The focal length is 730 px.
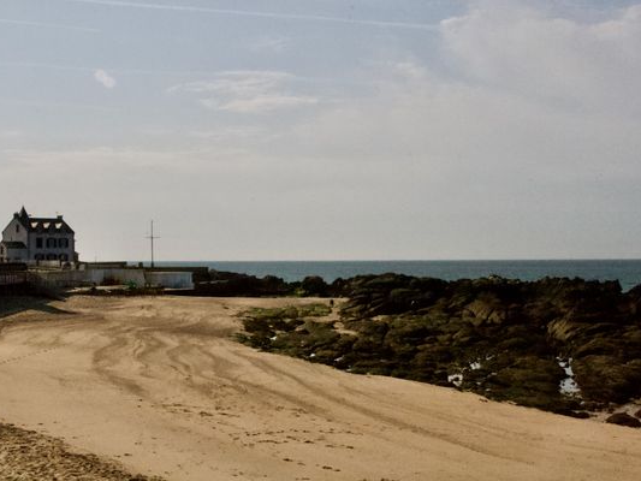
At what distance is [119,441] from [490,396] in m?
12.0

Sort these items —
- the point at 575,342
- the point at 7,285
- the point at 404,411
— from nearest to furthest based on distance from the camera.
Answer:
the point at 404,411 → the point at 575,342 → the point at 7,285

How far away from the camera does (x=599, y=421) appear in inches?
796

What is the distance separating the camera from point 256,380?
2425 centimetres

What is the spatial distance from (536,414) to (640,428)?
272cm

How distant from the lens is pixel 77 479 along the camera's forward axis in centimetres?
1275

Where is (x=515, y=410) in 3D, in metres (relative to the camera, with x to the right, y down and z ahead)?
(5.63, 4.92, 21.21)

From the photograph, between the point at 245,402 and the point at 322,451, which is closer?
the point at 322,451

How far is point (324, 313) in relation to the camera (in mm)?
46539

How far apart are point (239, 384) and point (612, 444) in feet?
37.0

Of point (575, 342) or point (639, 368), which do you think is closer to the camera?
point (639, 368)

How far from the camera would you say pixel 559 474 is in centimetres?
1509

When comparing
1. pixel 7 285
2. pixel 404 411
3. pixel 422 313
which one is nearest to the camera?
pixel 404 411

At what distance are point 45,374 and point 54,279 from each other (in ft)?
120

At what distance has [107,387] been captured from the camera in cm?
2202

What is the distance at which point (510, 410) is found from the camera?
2117 cm

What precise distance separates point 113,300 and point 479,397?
35.5 m

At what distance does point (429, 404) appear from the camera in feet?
70.4

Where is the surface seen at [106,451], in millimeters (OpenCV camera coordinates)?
(-4414, 4352, 15010)

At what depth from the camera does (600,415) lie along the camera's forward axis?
826 inches

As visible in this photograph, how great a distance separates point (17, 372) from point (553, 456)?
1700cm

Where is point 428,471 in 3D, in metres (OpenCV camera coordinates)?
(2.17, 4.65, 14.72)

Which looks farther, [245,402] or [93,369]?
[93,369]
